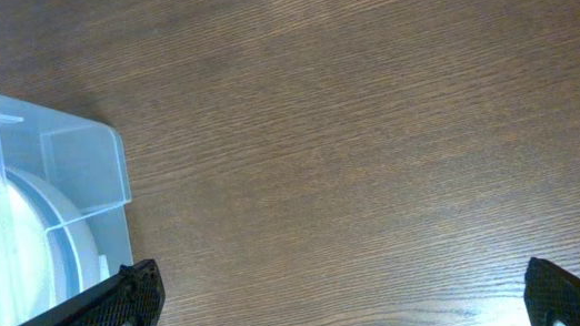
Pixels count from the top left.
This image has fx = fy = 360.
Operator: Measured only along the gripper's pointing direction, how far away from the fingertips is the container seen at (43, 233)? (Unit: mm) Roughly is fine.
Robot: about 128 mm
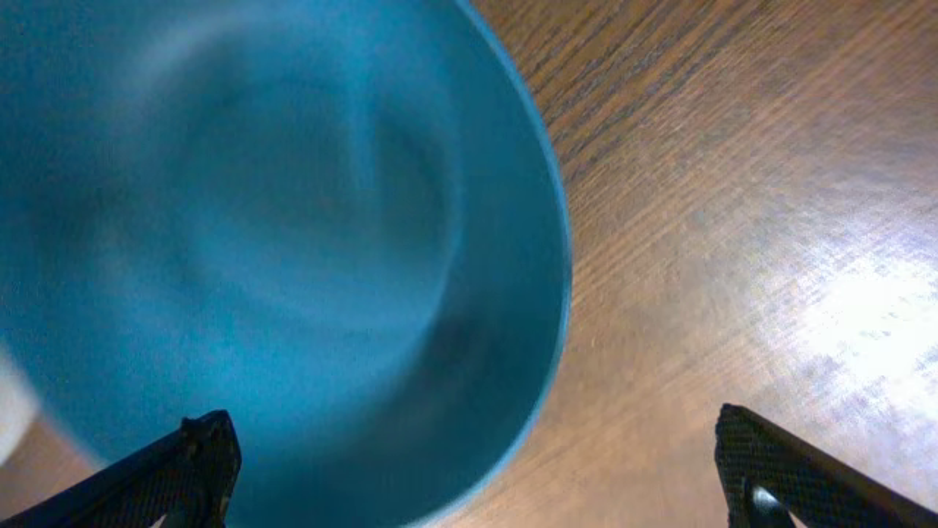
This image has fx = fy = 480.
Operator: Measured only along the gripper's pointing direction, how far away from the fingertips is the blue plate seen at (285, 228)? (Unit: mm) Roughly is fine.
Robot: about 105 mm
